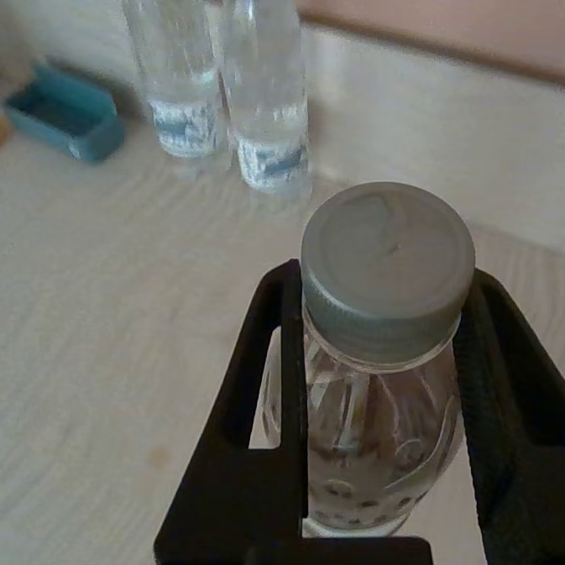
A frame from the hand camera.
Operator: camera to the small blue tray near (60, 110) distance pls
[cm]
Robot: 56 cm.
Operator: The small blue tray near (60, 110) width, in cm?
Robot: About 7 cm, judging by the image.
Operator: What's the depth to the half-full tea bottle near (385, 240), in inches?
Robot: That's 4 in.
